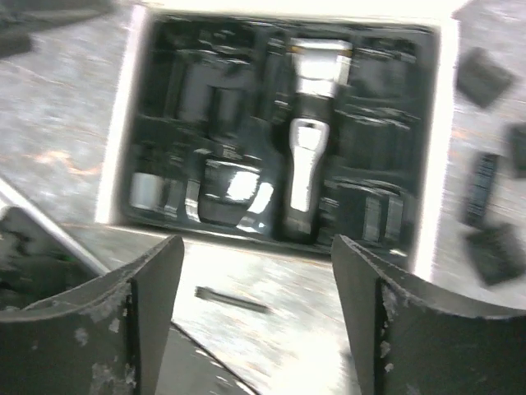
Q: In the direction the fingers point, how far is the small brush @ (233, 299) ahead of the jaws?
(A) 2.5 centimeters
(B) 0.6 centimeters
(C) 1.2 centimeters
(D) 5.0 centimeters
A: D
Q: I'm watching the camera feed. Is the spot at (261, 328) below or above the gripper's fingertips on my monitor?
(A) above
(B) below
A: B
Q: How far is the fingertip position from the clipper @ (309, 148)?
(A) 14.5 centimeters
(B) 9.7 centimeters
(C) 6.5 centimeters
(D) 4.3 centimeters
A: A
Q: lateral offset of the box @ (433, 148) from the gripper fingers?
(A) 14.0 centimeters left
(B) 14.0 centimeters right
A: B
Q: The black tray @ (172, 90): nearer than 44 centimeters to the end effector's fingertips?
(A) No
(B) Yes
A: B
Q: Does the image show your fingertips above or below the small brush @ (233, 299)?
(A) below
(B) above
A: B
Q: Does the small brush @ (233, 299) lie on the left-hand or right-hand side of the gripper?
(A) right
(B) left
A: B
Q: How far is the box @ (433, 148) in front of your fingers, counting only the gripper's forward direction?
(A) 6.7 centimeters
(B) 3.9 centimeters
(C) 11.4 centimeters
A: C
